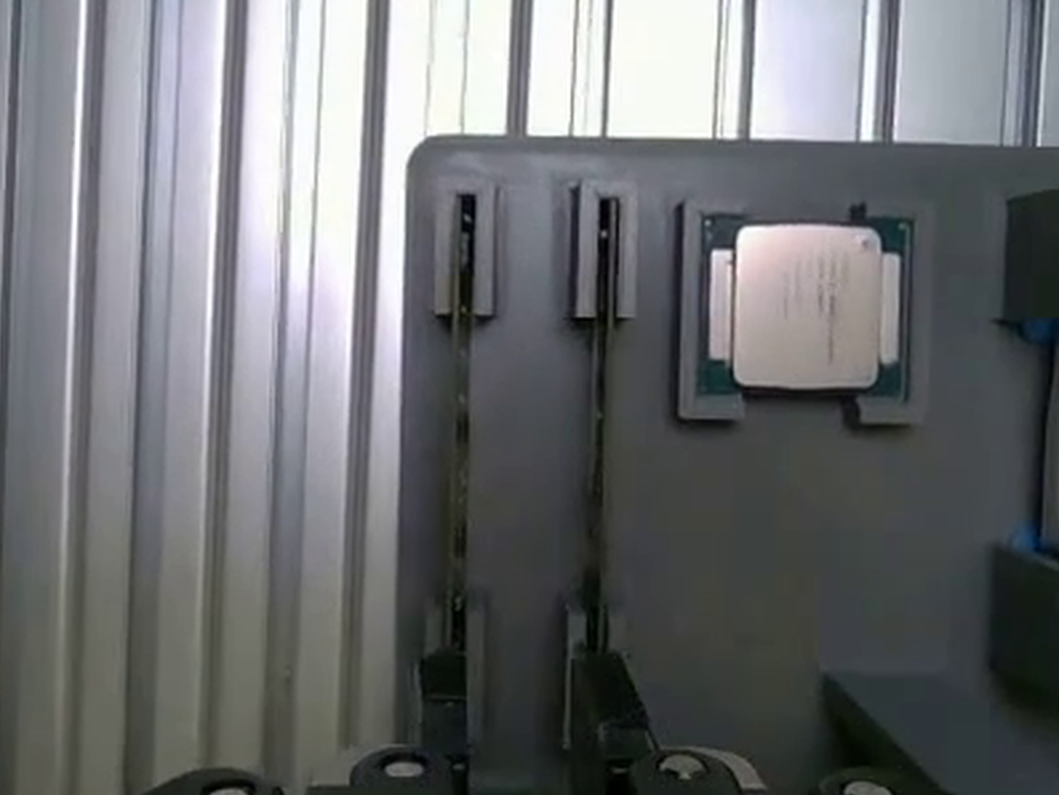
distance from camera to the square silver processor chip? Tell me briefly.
From the viewpoint of this photo, the square silver processor chip is 26.9 cm away.
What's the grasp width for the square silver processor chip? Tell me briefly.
To grasp the square silver processor chip, the gripper must open about 3.8 cm.
